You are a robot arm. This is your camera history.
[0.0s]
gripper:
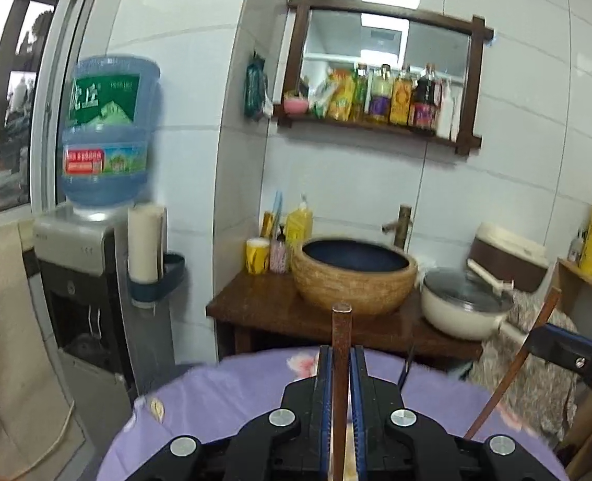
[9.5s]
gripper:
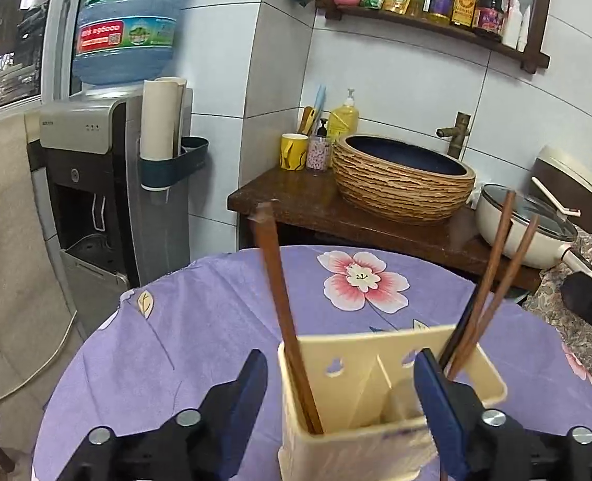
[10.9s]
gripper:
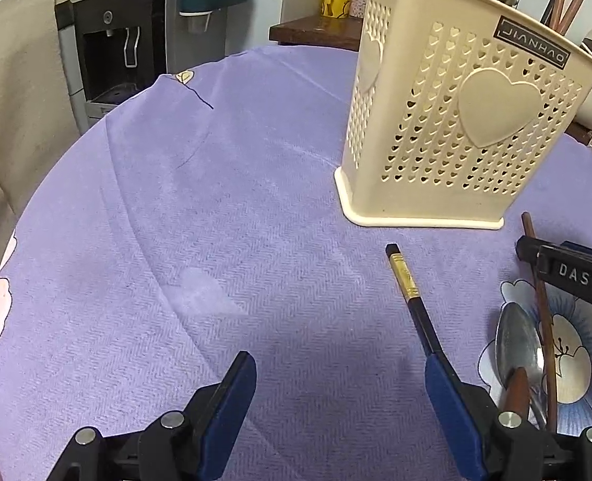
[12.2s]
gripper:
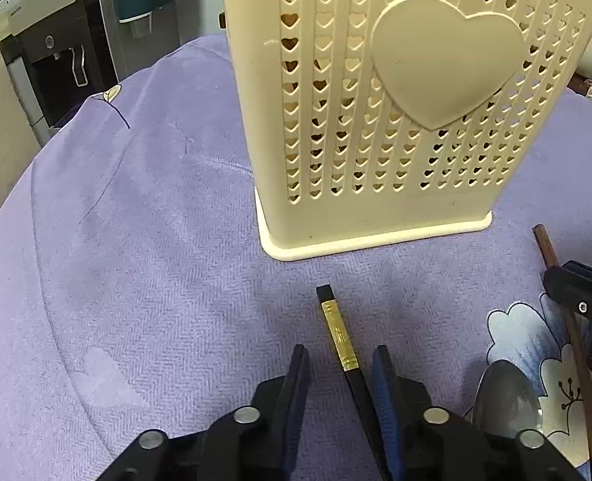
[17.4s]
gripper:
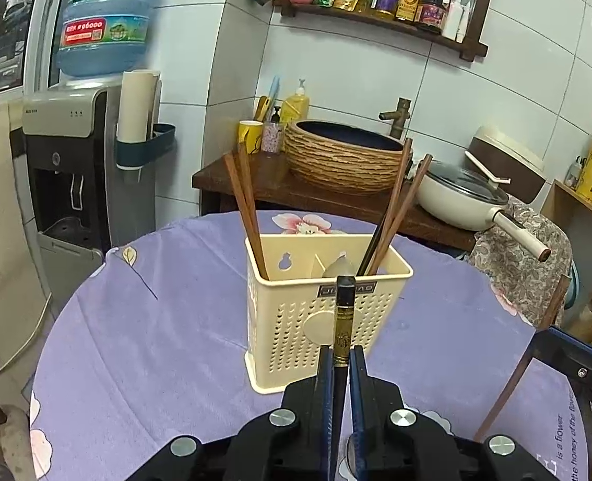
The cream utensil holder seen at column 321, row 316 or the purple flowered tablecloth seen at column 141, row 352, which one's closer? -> The cream utensil holder
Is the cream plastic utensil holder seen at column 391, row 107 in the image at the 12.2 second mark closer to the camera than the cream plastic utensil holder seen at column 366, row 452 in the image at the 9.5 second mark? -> Yep
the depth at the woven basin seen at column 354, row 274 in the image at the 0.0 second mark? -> Around 801 mm
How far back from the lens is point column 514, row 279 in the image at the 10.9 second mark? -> Around 183 mm
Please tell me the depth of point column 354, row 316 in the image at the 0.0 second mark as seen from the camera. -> Around 856 mm
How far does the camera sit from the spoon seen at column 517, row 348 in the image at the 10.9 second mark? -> Around 134 mm
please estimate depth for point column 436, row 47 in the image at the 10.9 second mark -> Around 115 mm
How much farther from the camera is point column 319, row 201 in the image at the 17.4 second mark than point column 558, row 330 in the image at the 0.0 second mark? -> 675 mm
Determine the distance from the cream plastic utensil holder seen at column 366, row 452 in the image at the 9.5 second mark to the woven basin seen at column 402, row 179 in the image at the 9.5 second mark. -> Around 590 mm
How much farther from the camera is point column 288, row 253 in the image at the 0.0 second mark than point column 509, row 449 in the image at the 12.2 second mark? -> 1076 mm
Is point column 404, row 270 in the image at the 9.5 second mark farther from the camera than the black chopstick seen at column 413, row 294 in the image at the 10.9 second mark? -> Yep
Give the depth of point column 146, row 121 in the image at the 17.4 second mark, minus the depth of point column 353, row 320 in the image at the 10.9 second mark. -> 497 mm
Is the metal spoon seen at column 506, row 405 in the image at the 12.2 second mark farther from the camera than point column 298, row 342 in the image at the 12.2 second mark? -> Nope
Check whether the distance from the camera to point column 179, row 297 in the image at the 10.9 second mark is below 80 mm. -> Nope
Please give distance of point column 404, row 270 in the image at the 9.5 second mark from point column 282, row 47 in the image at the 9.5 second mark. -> Around 688 mm
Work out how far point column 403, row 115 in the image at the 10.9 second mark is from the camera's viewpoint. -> Around 146 mm
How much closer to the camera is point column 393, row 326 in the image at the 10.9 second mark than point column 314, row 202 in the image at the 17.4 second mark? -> 652 mm
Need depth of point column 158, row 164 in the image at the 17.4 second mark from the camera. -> Around 917 mm
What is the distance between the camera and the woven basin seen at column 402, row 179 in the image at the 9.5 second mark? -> Around 652 mm
